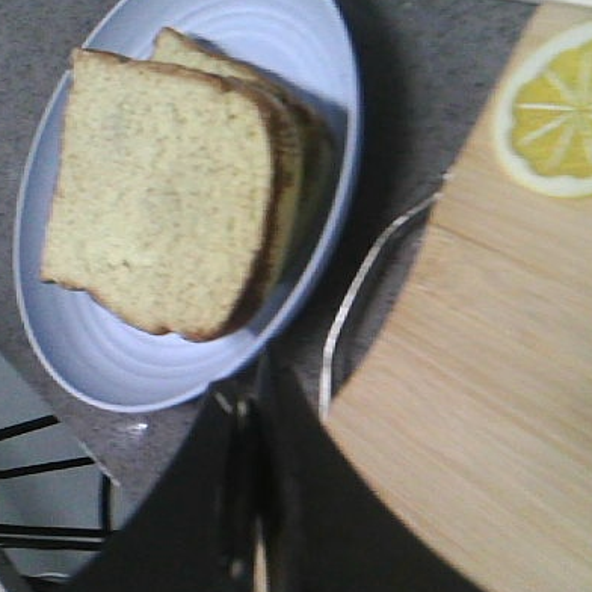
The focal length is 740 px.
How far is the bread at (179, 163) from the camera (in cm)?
30.0
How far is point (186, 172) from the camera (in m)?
0.291
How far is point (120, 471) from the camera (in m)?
0.363
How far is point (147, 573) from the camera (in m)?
0.067
